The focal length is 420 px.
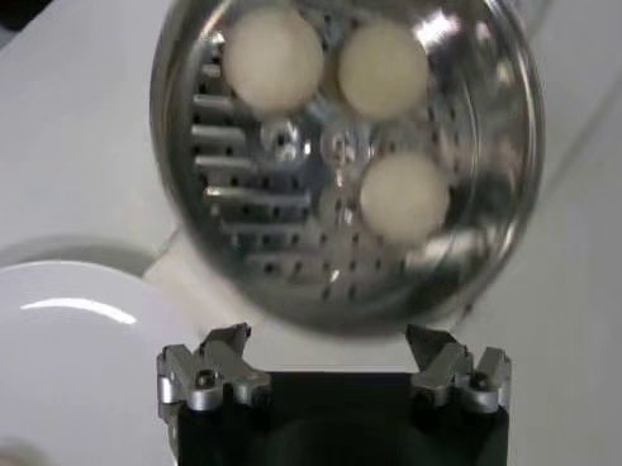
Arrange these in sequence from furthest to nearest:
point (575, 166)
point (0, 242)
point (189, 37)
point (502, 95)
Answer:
point (575, 166) > point (0, 242) > point (502, 95) > point (189, 37)

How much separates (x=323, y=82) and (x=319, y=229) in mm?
123

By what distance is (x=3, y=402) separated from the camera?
40.1cm

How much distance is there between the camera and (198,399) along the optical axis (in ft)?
0.46

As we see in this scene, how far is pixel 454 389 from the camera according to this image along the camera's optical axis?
15.5 centimetres

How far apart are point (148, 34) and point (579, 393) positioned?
747mm

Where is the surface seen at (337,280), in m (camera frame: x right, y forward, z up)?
(0.023, 0.359, -0.041)

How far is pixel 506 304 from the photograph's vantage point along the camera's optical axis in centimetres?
55.7

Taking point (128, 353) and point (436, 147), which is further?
point (128, 353)

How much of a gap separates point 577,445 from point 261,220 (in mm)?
608

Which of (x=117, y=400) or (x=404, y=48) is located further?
(x=117, y=400)

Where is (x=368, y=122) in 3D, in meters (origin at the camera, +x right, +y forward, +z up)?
(0.049, 0.358, 0.095)

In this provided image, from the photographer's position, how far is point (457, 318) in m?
0.55

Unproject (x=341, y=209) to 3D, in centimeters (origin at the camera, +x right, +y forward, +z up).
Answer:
(2.6, 35.5, 2.0)

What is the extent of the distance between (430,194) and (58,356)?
39.1 cm

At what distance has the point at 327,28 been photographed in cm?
34.9

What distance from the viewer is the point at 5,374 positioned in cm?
40.0

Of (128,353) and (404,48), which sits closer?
(404,48)

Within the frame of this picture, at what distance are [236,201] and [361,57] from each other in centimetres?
15.1

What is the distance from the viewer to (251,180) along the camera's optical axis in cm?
33.2

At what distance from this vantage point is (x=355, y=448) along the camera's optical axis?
0.405 ft

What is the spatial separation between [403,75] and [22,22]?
882 millimetres

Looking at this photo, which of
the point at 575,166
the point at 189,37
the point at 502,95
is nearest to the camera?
the point at 189,37
